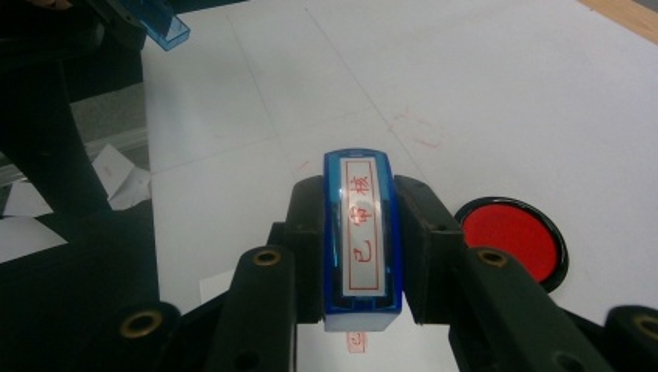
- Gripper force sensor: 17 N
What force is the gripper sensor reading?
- 17 N
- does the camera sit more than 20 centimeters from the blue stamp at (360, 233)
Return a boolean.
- false
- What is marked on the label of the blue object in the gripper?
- Red characters inside a red border
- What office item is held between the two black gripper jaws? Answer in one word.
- Stamp
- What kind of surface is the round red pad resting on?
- A white sheet-covered table
